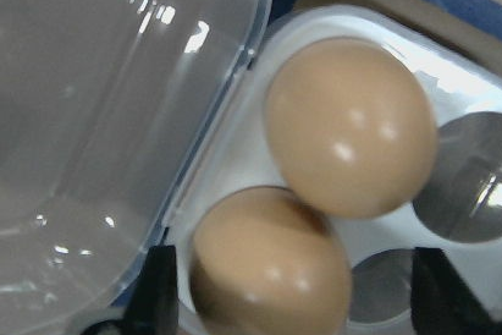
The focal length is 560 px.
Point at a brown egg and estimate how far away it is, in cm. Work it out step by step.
Location: (271, 274)
Endpoints: (198, 225), (337, 331)
Size in pixels = √((337 − 198)² + (331 − 225)²) = 175 px
Real size ≈ 4.3 cm
Distance = focal length × real size / size in pixels = 560 × 4.3 / 175 = 13.8 cm
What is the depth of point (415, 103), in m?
0.13
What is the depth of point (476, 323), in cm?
11.0
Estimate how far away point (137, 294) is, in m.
0.12
